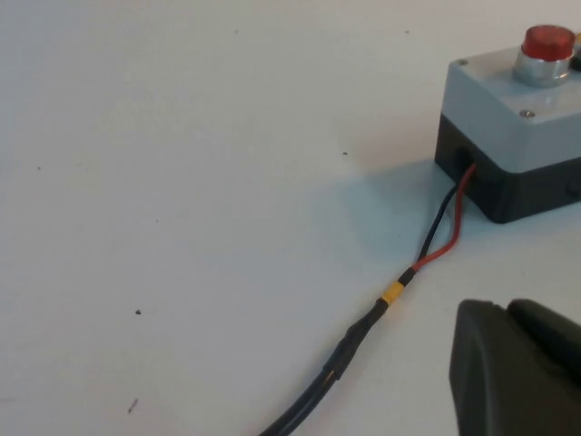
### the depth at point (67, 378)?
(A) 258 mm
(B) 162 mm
A

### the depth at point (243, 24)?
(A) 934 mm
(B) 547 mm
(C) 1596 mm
B

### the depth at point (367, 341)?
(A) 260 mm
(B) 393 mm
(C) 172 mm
A

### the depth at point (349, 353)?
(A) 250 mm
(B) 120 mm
A

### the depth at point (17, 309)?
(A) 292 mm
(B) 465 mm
A

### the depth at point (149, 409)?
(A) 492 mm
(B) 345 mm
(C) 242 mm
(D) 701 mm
C

